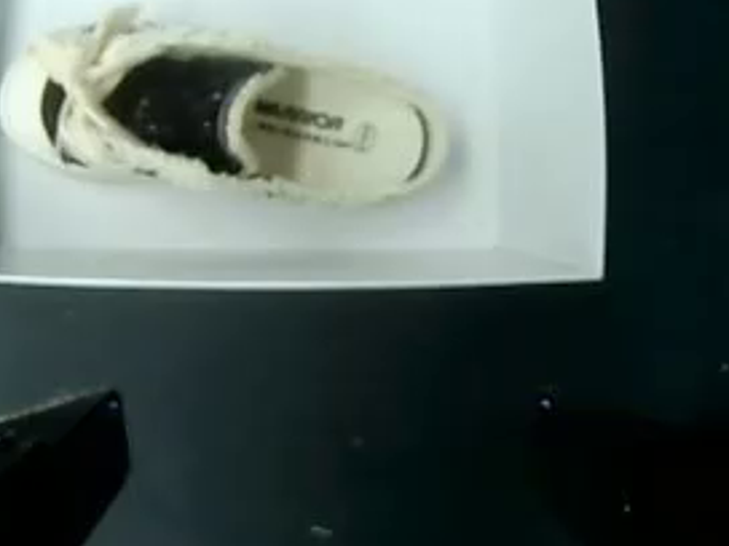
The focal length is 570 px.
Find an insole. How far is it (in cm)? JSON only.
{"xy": [339, 135], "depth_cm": 31.2}
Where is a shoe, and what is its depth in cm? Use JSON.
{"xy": [111, 97], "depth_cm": 27.7}
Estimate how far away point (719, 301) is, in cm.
35.4
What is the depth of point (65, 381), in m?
0.341
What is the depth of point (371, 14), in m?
0.340
